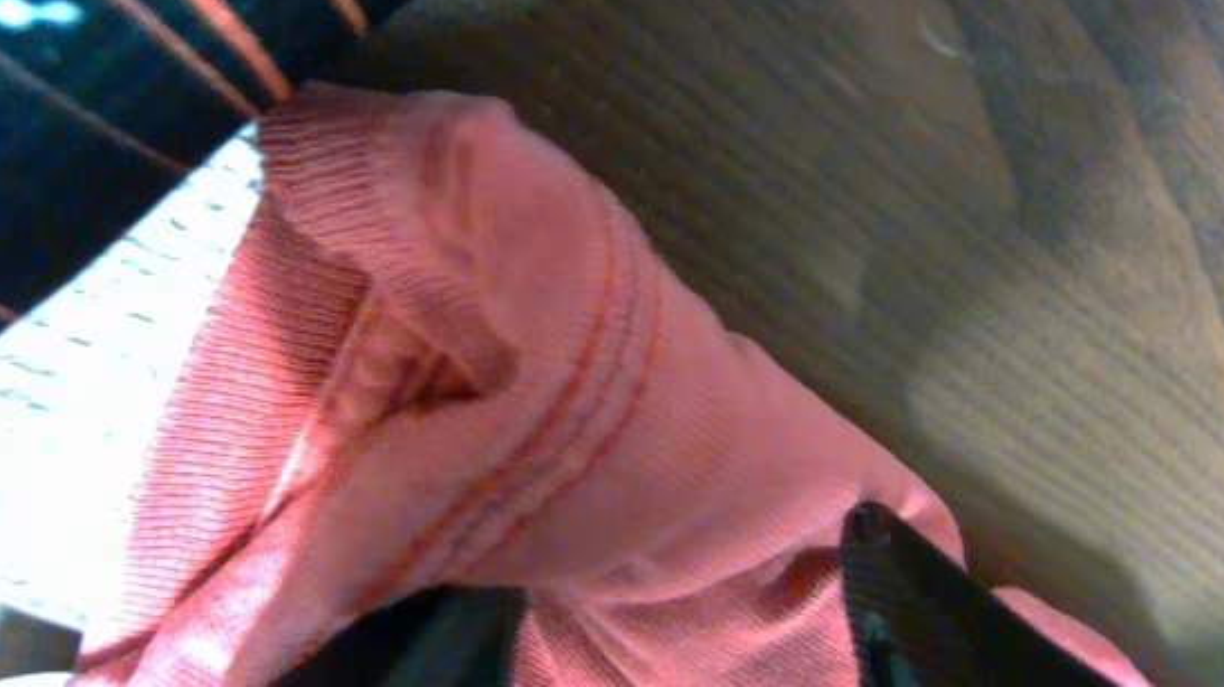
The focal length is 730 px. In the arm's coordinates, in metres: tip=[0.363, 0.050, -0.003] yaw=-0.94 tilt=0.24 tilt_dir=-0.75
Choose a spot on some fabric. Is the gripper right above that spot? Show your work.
Fabric: pixel (475, 410)
Spot straight below the gripper: (673, 542)
Offset right in the image ~ -0.022 m
Offset up in the image ~ 0.026 m
Image right, in the arm's axes = (cos(yaw), sin(yaw)) = (cos(-0.94), sin(-0.94)) = (0.590, -0.808)
Image up, in the arm's axes = (-sin(yaw), cos(yaw)) = (0.808, 0.590)
Move = offset right * image right + offset up * image up = -0.022 * (0.590, -0.808) + 0.026 * (0.808, 0.590) = (0.008, 0.033) m
Goal = tip + move = (0.363, 0.050) + (0.008, 0.033) = (0.371, 0.083) m
Length of the move = sqrt(0.008**2 + 0.033**2) = 0.034 m
Lined up (within 0.02 m)? 0.034 >= 0.02, so no
